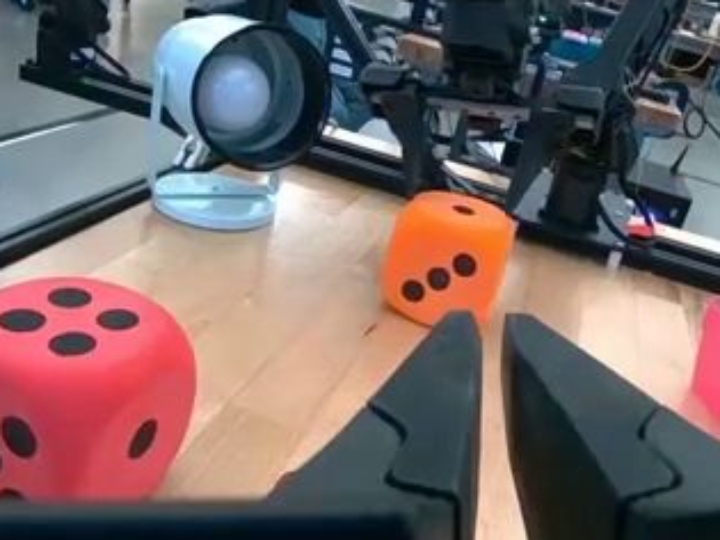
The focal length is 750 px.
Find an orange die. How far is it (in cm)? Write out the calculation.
Position in the image: (449, 248)
Opposite edges: (426, 324), (465, 195)
Size in pixels = √((465 - 426)² + (324 - 195)²) = 135 px
Real size ≈ 9.8 cm
Depth = focal length × real size / size in pixels = 750 × 9.8 / 135 = 54.4 cm
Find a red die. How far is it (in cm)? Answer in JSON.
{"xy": [53, 380], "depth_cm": 26.8}
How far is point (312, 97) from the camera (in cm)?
57.9
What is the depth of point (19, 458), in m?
0.272
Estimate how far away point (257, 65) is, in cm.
55.9
